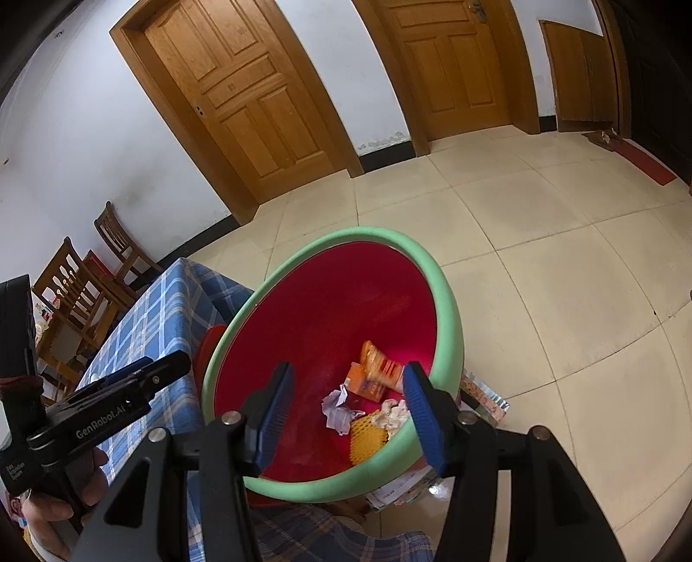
Operator: Let me check the distance from the spot at pixel (495, 362) to the spot at pixel (220, 388). In inches, please. Number only.
Robot: 25
Operator: Please identify which of the spot at pixel (459, 362) and the spot at pixel (328, 184) is nearest the camera.
Robot: spot at pixel (459, 362)
Operator: Tell me if the spot at pixel (220, 388) is nearer to the camera than 20 inches. Return a boolean.
Robot: true
Operator: Which of the spot at pixel (202, 290) or the spot at pixel (276, 411) is the shorter distance from the camera?
Robot: spot at pixel (276, 411)
Operator: For the spot at pixel (495, 362) and the spot at pixel (384, 520), whose distance to the camera is larger?
Robot: spot at pixel (495, 362)
Operator: Straight-line distance, the spot at pixel (328, 184) to the spot at pixel (384, 520)? In inches, please. Number only.
Robot: 70
